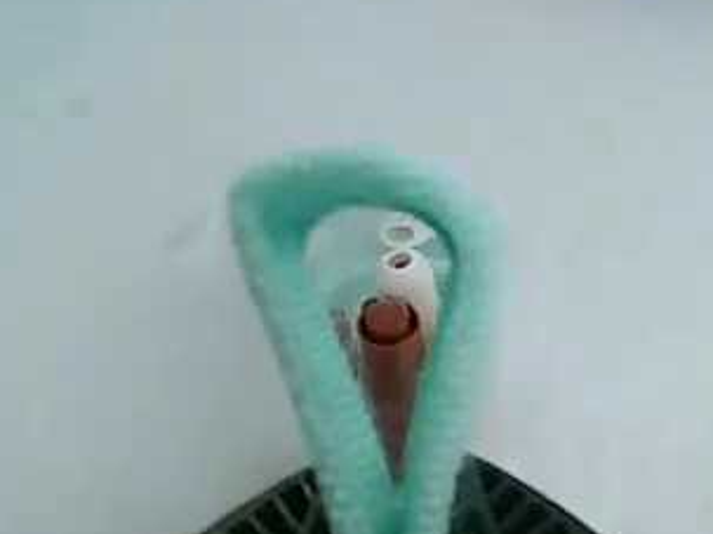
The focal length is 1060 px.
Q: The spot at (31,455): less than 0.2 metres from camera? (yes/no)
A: No.
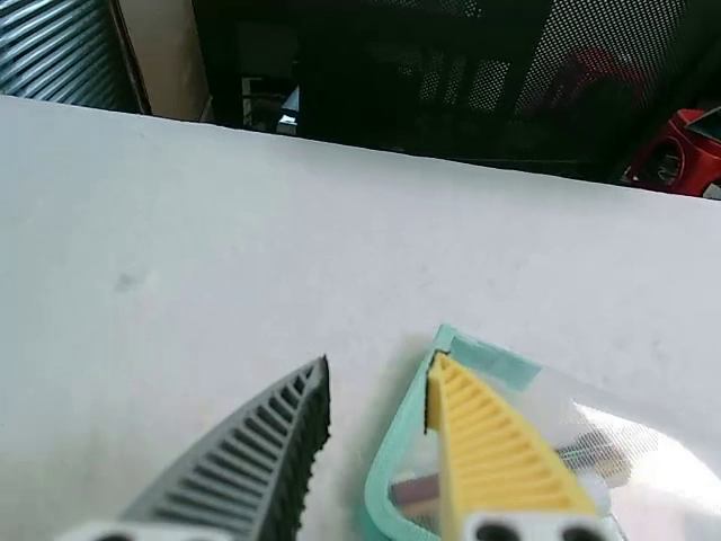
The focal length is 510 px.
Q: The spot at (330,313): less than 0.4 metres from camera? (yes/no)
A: Yes.
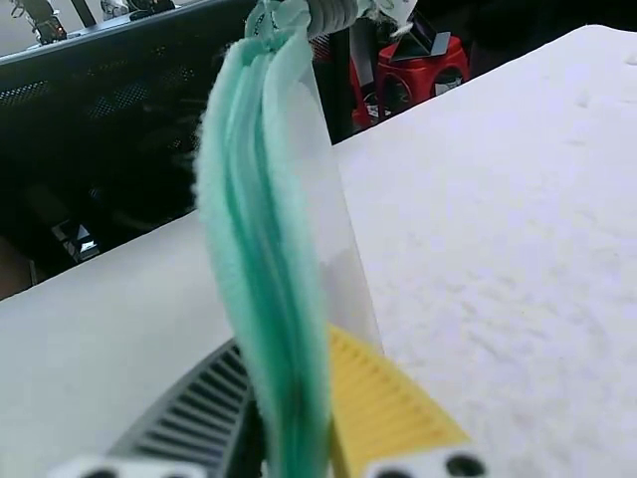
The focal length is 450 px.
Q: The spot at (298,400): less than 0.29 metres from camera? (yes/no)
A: Yes.
